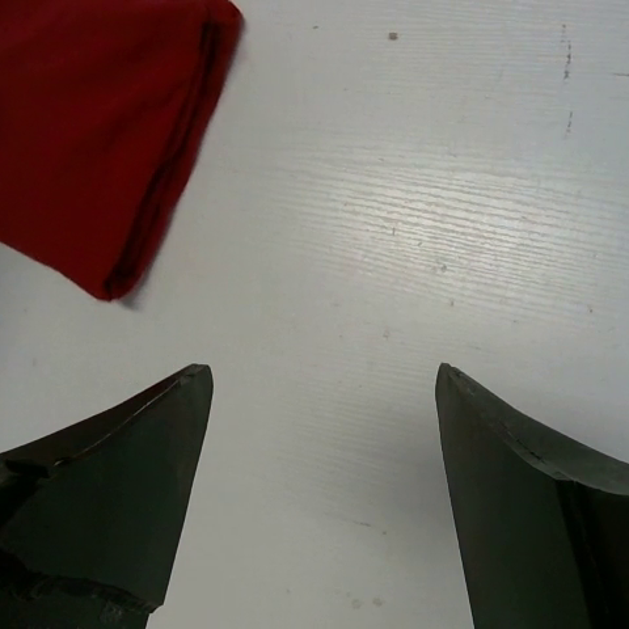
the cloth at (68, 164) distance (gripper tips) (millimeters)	355
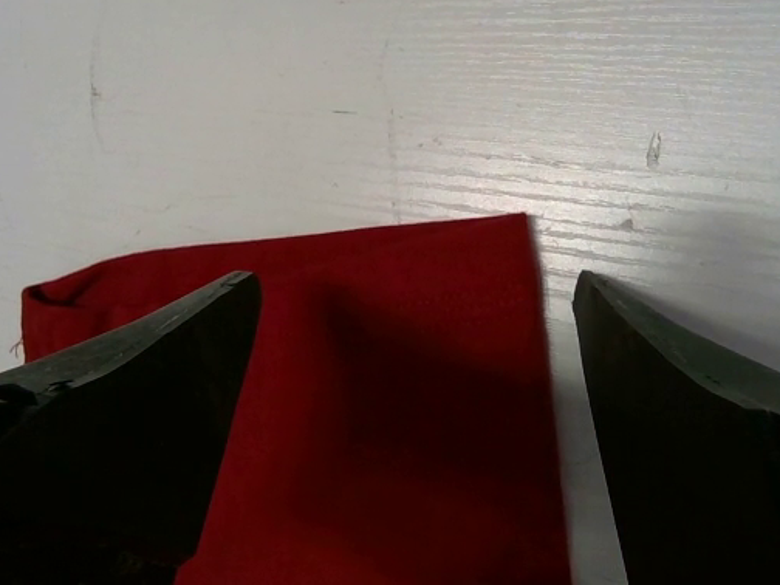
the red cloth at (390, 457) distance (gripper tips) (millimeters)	49
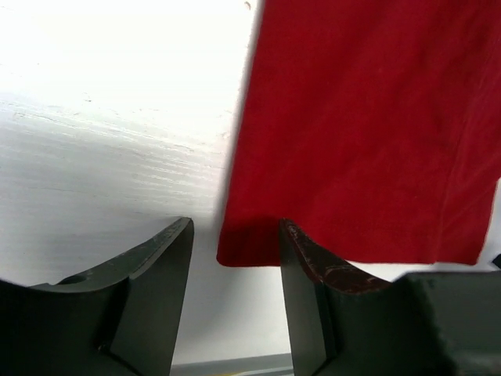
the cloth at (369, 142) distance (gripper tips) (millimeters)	98
